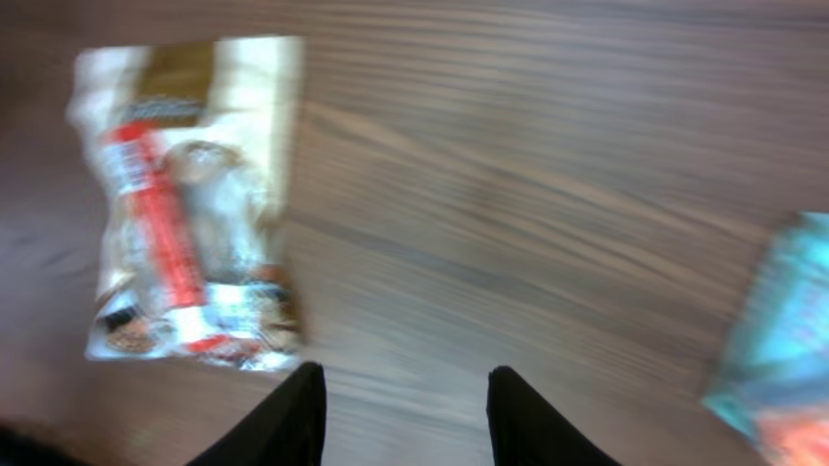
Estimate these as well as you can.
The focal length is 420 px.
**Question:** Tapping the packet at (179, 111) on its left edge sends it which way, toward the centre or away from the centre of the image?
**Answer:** toward the centre

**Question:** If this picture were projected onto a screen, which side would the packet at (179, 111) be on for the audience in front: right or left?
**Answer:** left

